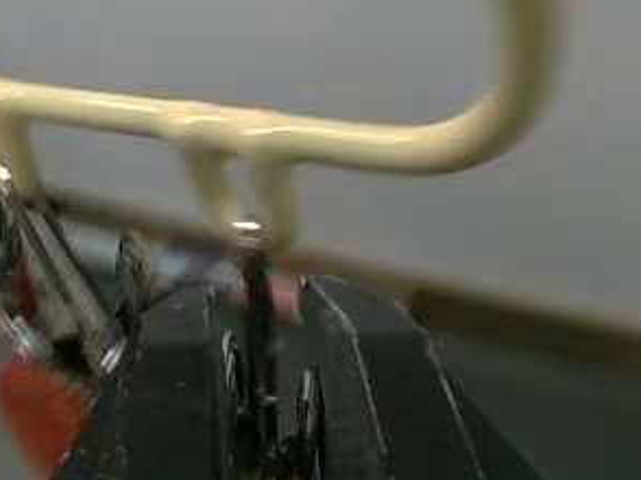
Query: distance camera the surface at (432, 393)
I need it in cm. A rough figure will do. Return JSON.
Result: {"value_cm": 8}
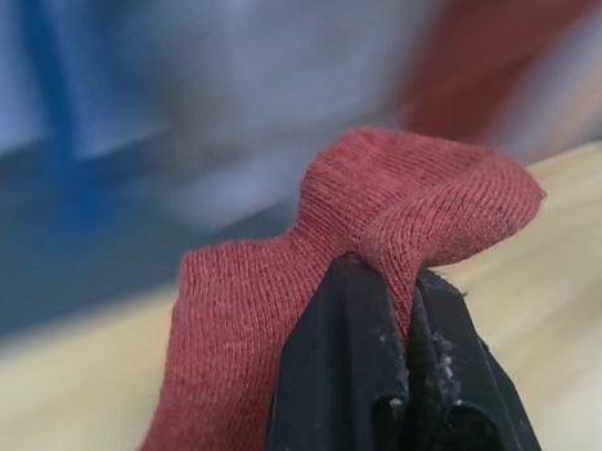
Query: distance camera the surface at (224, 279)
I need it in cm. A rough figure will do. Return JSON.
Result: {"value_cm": 11}
